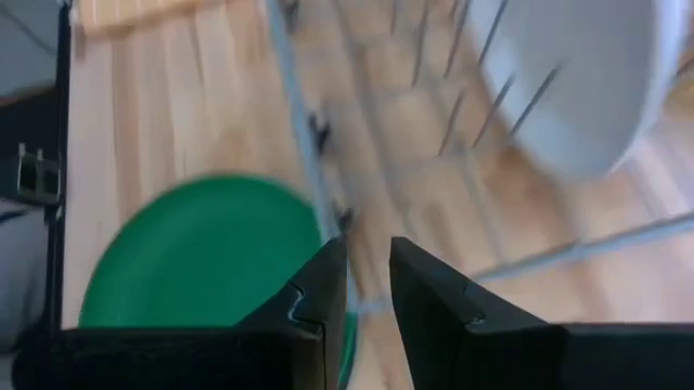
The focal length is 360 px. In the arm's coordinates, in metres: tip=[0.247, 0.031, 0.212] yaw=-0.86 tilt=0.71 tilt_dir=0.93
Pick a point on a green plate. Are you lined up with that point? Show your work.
Green plate: pixel (213, 247)
Spot straight below the gripper: (404, 293)
Error right in the picture ≈ -0.183 m
Error up in the picture ≈ 0.045 m
Picture right, in the arm's axes = (cos(yaw), sin(yaw)) = (cos(-0.86), sin(-0.86)) = (0.652, -0.758)
Picture up, in the arm's axes = (-sin(yaw), cos(yaw)) = (0.758, 0.652)
Move = error right × picture right + error up × picture up = -0.183 × (0.652, -0.758) + 0.045 × (0.758, 0.652) = (-0.085, 0.168) m
Goal = tip + move = (0.247, 0.031) + (-0.085, 0.168) = (0.162, 0.199) m
Length of the move = √((-0.085)² + 0.168²) = 0.188 m
Lined up (within 0.02 m)? 0.188 ≥ 0.02, so no
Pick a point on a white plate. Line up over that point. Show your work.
White plate: pixel (613, 38)
Spot straight below the gripper: (404, 293)
Error right in the picture ≈ 0.123 m
Error up in the picture ≈ 0.123 m
Picture right, in the arm's axes = (cos(yaw), sin(yaw)) = (cos(-0.86), sin(-0.86)) = (0.652, -0.758)
Picture up, in the arm's axes = (-sin(yaw), cos(yaw)) = (0.758, 0.652)
Move = error right × picture right + error up × picture up = 0.123 × (0.652, -0.758) + 0.123 × (0.758, 0.652) = (0.173, -0.013) m
Goal = tip + move = (0.247, 0.031) + (0.173, -0.013) = (0.420, 0.018) m
Length of the move = √(0.173² + (-0.013)²) = 0.173 m
Lined up to begin with (within 0.02 m)? 0.173 ≥ 0.02, so no
